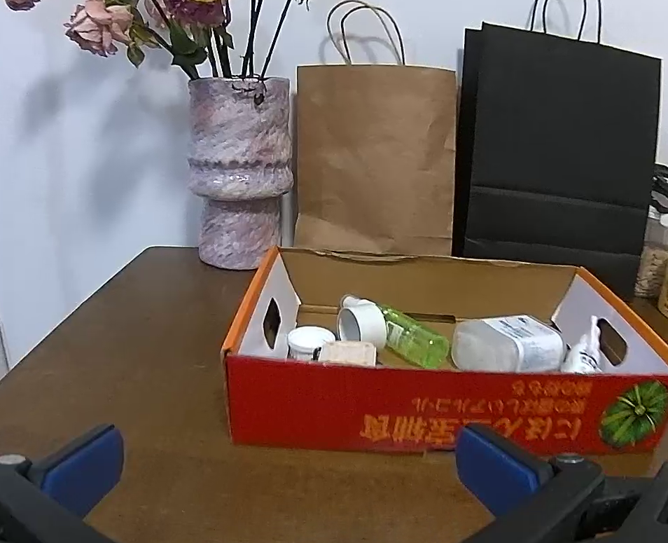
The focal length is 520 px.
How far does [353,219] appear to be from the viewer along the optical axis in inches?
26.35

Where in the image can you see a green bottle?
(410, 338)

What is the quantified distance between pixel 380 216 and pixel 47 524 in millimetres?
612

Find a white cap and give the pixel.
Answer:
[359, 320]

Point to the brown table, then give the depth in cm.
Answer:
(155, 364), 42.5 cm

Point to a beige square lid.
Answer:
(349, 354)

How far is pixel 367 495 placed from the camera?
0.295m

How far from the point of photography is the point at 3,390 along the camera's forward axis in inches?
14.28

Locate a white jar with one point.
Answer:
(310, 341)

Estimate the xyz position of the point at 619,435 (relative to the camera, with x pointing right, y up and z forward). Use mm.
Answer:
(208, -114, 324)

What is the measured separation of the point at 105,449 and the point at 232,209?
0.532m

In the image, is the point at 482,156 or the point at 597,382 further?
the point at 482,156

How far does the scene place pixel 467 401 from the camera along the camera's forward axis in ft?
1.027

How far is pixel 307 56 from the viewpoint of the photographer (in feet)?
2.193

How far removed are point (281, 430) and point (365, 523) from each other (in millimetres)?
85

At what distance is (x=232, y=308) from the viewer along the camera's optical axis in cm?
54.3

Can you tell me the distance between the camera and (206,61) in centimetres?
60.5

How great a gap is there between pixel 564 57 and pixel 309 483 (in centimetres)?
54.8

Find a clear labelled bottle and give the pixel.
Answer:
[508,345]

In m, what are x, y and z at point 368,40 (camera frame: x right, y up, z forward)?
(0.051, 0.310, 0.657)

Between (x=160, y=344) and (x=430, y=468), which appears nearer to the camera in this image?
(x=430, y=468)

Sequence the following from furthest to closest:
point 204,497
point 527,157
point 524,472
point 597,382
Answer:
point 527,157, point 597,382, point 204,497, point 524,472

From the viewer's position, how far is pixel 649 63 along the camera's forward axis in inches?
21.07
